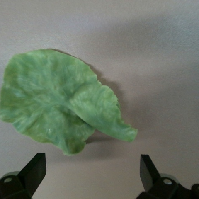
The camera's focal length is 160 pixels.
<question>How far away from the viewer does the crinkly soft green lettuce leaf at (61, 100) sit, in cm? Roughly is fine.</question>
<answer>roughly 17 cm</answer>
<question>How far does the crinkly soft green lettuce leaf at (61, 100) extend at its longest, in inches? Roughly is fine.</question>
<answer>roughly 6 in</answer>
